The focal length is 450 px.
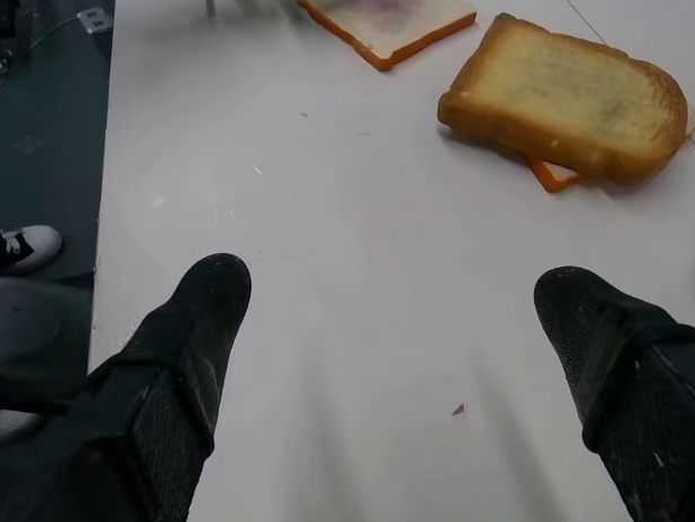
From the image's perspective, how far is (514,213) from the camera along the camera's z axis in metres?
0.26

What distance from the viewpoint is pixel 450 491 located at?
18.5 centimetres

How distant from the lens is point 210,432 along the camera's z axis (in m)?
0.08

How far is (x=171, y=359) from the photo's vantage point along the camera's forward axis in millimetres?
66

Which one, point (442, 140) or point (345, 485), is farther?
point (442, 140)

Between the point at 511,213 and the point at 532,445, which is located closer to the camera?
the point at 532,445

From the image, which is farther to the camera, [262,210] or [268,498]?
[262,210]

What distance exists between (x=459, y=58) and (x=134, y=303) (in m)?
0.29

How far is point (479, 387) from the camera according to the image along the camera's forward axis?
0.680 feet

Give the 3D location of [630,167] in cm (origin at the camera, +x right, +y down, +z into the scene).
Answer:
(16.4, -5.4, 25.5)

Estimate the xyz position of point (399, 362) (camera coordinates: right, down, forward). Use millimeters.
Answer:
(24, 48, 210)

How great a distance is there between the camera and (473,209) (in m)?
0.26

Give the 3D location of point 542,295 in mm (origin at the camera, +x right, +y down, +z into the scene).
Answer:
(44, 8, 100)

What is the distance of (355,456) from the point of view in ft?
0.62

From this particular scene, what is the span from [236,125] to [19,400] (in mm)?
274

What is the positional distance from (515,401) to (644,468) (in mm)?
144

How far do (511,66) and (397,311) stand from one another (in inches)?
7.36

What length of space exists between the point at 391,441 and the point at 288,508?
50mm

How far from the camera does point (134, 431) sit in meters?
0.06

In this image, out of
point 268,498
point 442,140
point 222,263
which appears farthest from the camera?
point 442,140

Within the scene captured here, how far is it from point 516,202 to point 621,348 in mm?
210

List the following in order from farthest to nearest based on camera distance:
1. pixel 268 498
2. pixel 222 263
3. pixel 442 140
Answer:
1. pixel 442 140
2. pixel 268 498
3. pixel 222 263

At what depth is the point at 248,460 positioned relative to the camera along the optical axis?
0.19 metres
